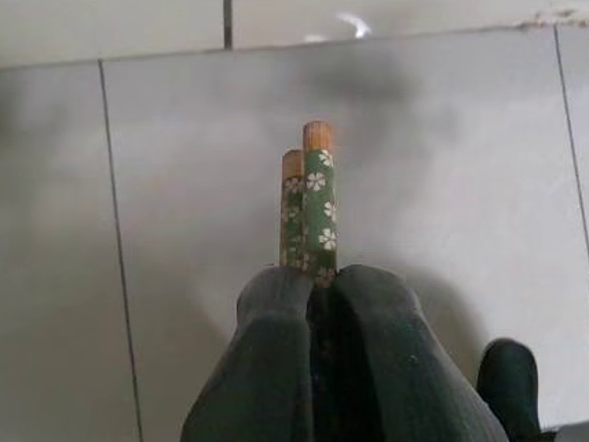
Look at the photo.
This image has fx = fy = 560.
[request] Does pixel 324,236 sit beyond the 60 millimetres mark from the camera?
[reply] Yes
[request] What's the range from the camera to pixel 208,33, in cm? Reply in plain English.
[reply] The distance from the camera to pixel 208,33 is 59.4 centimetres.
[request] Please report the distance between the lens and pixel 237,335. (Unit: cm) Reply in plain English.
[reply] In this image, the depth of pixel 237,335 is roughly 7.4 centimetres.
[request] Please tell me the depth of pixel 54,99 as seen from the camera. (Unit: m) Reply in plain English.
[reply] The depth of pixel 54,99 is 0.666 metres.
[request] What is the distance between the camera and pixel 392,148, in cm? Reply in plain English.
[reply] From the viewpoint of this photo, pixel 392,148 is 71.0 centimetres away.
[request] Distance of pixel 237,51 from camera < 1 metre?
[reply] Yes
